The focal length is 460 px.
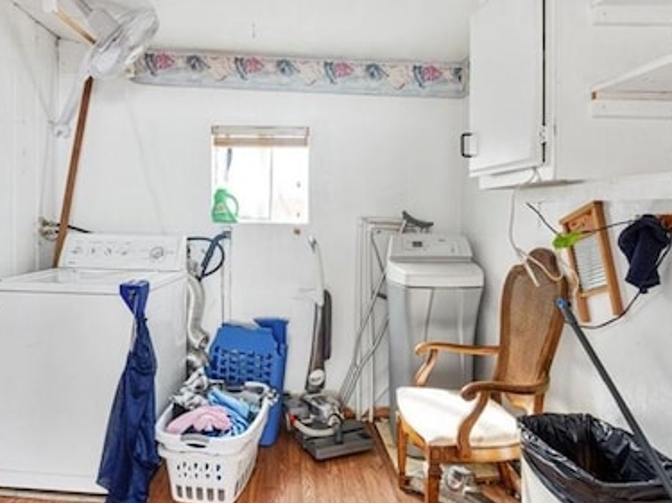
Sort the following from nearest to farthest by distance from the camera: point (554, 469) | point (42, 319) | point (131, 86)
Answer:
point (554, 469) < point (42, 319) < point (131, 86)

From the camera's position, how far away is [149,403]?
6.34ft

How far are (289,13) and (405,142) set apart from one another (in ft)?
3.54

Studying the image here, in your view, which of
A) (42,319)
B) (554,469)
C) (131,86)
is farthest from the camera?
(131,86)

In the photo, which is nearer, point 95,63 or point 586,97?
point 586,97

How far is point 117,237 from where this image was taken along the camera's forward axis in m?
2.53

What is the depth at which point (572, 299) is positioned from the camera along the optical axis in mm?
1749

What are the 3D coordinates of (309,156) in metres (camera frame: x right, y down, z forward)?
(-0.18, -0.59, 2.86)

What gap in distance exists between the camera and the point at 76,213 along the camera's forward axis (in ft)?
8.75

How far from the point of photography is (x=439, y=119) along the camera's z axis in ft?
9.65

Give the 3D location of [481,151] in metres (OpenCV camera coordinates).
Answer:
(0.56, -0.40, 1.86)

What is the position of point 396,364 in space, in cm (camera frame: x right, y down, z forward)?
(32, 60, 255)

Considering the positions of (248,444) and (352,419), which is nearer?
(248,444)

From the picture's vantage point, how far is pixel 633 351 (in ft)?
4.91

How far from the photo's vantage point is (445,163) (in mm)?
2964

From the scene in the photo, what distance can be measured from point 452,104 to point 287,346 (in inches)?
71.7

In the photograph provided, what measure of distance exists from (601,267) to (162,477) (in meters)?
2.06

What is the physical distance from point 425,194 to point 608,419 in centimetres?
166

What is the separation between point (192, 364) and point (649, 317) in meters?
2.14

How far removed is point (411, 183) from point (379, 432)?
151 cm

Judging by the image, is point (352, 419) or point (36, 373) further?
point (352, 419)

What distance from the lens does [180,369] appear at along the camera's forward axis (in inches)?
98.5

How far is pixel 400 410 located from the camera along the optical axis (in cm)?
201
